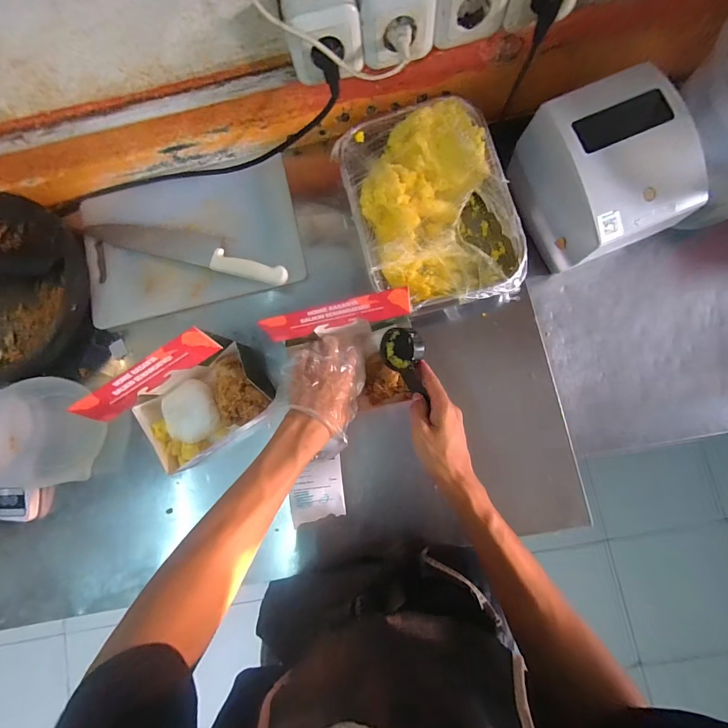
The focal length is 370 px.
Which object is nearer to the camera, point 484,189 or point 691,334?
point 484,189

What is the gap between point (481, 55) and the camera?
504 mm

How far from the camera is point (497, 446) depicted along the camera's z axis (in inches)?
21.18

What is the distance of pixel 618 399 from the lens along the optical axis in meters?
0.610

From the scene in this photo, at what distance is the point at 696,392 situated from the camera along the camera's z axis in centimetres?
59.9

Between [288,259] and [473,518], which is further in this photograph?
[288,259]

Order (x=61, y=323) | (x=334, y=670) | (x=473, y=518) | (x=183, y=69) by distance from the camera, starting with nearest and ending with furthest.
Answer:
1. (x=334, y=670)
2. (x=473, y=518)
3. (x=183, y=69)
4. (x=61, y=323)

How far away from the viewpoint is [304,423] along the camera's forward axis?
0.394 meters

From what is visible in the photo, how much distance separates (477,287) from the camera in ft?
1.654

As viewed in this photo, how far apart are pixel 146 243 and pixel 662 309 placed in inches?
34.12

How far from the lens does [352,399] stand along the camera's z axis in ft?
1.542

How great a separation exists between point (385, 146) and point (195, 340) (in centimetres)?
39.4

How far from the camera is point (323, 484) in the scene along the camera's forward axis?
20.86 inches

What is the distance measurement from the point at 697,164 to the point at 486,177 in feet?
0.865

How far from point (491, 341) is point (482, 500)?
245 mm

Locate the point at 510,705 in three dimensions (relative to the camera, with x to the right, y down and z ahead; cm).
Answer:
(9.3, 21.7, 23.3)

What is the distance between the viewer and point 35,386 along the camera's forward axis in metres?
0.550

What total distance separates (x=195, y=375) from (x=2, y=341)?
30.9 centimetres

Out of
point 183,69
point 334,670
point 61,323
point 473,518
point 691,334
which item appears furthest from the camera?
point 691,334

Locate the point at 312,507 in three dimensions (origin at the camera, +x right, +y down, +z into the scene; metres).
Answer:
(-0.074, 0.208, 0.530)

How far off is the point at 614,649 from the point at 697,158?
4.694 ft

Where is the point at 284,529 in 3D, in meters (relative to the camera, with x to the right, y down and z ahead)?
(-0.116, 0.241, 0.534)
